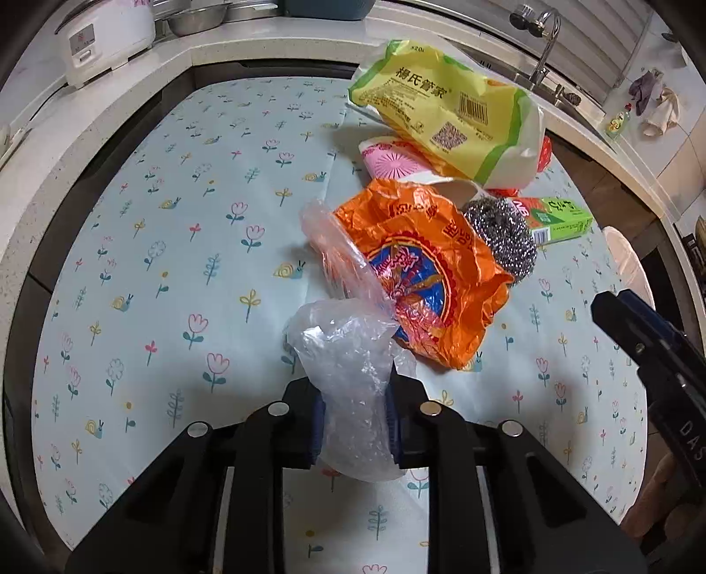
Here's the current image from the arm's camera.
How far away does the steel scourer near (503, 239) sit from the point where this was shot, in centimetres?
Approximately 17.0 centimetres
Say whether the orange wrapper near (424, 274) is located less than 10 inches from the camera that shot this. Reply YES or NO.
YES
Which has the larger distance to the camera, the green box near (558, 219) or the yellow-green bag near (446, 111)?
The green box
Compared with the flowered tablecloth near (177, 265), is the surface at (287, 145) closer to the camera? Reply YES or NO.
NO
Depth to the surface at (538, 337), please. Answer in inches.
Approximately 7.2 inches
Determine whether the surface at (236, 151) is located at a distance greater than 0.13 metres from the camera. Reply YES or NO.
YES
